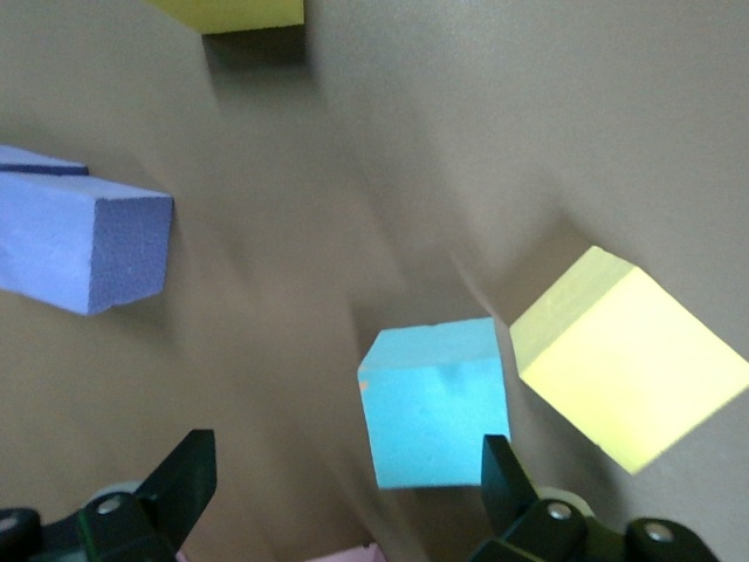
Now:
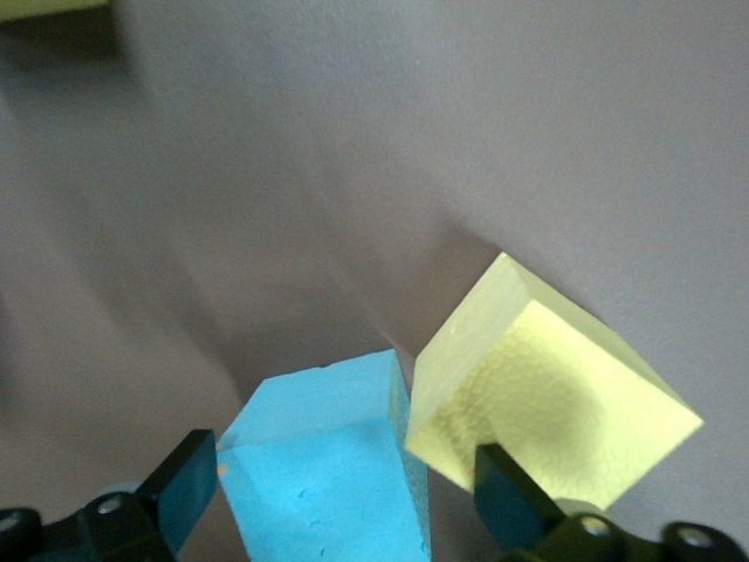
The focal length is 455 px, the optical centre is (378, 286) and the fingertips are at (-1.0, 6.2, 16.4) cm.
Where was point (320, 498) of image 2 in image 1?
[436, 414]
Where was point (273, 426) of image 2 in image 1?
[403, 359]
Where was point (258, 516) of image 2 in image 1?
[387, 422]
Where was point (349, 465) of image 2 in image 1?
[462, 391]
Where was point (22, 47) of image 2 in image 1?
[233, 53]
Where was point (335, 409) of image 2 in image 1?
[452, 351]
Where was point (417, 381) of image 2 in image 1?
[518, 337]
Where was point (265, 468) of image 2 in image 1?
[394, 388]
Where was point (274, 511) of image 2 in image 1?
[400, 419]
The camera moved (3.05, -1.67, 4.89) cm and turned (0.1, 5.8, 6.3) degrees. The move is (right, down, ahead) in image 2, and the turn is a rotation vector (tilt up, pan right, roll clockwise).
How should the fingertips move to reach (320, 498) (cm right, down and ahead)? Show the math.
In image 1: (436, 414)
Lens distortion: small
Without the rotation = (436, 414) rotated by (-0.1, -5.8, -6.3) degrees = (403, 409)
Shift in y = 409 - 498 = -89 px
Pixels from centre = 409 - 286 = 123 px
Depth = (focal length * move down - pixels from centre * move ahead) / shift = (455 * (-1.67) - 123 * 4.89) / (-89) = (-759.85 - 601.47) / (-89) = -1361.32 / (-89) = 15.3 cm
Right of the camera = (x - centre x) * depth / focal length = (320 - 378) * 15.3 / 455 = -2.0 cm
Down from the camera = (y - centre y) * depth / focal length = (498 - 286) * 15.3 / 455 = 7.1 cm
From the fingertips = (right, down, depth) - fingertips = (-2.0, 7.1, 15.3) - (-1.0, 6.2, 16.4) = (-1.0, 0.9, -1.1) cm
Would the fingertips close on that exact spot? yes
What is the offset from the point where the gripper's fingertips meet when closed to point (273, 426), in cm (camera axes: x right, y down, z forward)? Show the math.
In image 1: (403, 359)
Lens distortion: small
Without the rotation = (403, 359) rotated by (-0.1, -5.8, -6.3) degrees = (365, 359)
Shift in x = 365 - 273 = 92 px
Pixels from centre = 365 - 378 = -13 px
Depth = (focal length * move right - pixels from centre * move ahead) / shift = (455 * 3.05 - (-13) * 4.89) / 92 = (1387.75 - (-63.57)) / 92 = 1451.32 / 92 = 15.8 cm
Right of the camera = (x - centre x) * depth / focal length = (273 - 378) * 15.8 / 455 = -3.6 cm
Down from the camera = (y - centre y) * depth / focal length = (426 - 286) * 15.8 / 455 = 4.9 cm
From the fingertips = (right, down, depth) - fingertips = (-3.6, 4.9, 15.8) - (-1.0, 6.2, 16.4) = (-2.6, -1.3, -0.6) cm
Would the fingertips close on that exact spot? maybe
